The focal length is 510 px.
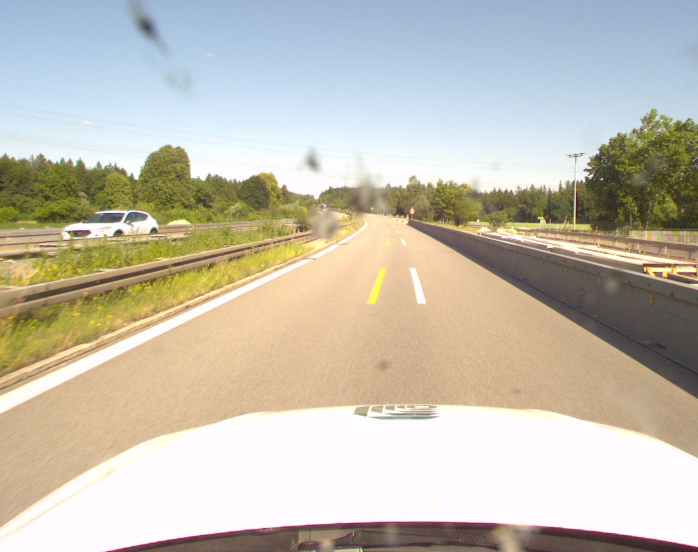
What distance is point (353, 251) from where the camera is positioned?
22.1 metres

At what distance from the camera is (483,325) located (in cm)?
697

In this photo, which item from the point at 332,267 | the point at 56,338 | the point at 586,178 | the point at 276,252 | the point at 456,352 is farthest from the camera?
the point at 586,178

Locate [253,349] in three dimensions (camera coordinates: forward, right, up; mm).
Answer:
(6104, -1078, -814)

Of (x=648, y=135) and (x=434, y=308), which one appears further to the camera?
(x=648, y=135)

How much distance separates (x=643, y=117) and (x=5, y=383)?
67435 mm

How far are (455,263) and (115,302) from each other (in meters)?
10.3

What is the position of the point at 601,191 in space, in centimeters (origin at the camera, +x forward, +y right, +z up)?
(6236, 3274, 1065)

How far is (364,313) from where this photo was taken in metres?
8.15

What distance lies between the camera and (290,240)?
20.7 metres

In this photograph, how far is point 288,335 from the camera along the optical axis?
6802 millimetres

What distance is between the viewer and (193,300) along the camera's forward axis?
9441 millimetres

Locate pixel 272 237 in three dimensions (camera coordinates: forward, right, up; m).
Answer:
(18.36, -2.66, 1.39)

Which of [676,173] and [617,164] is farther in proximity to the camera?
[617,164]

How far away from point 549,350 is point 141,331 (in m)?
5.36

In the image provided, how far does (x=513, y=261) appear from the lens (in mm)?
12606

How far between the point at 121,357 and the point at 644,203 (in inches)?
2650

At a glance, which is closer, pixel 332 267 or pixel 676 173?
pixel 332 267

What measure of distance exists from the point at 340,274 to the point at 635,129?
58.4 metres

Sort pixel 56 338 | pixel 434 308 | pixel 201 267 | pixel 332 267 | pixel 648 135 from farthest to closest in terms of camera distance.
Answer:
pixel 648 135 > pixel 332 267 > pixel 201 267 > pixel 434 308 > pixel 56 338

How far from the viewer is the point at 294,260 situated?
17798 mm

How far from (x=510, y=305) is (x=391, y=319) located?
87.9 inches

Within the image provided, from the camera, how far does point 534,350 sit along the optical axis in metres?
5.70
